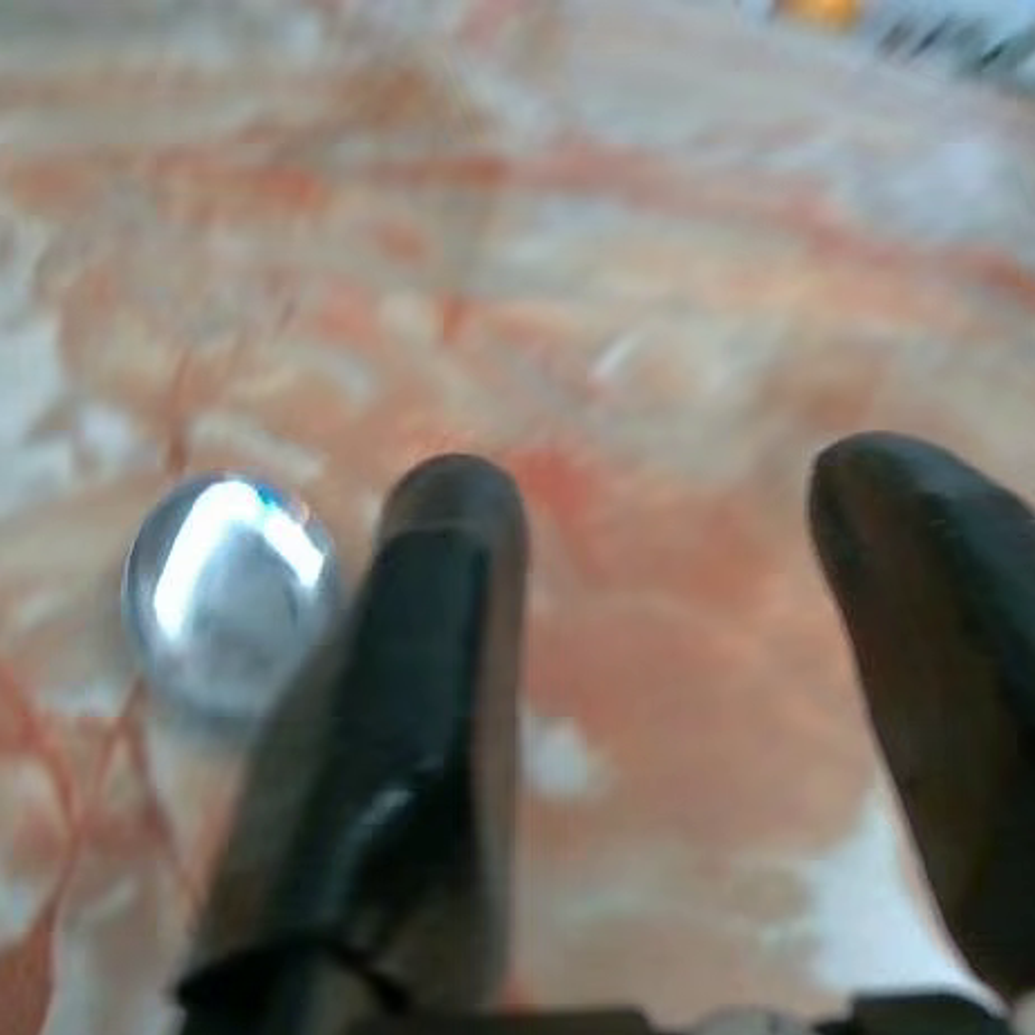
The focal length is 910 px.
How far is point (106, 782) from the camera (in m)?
0.16
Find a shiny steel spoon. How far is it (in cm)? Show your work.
Location: (231, 599)
Edges: (160, 696), (285, 496)
Span in pixels = sqrt((285 - 160)^2 + (696 - 496)^2) = 236 px
Physical span ≈ 4.6 cm
Distance from the camera = focal length * physical span / span in pixels = 910 * 4.6 / 236 = 17.7 cm
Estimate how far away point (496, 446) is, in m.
0.25
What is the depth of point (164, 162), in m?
0.34
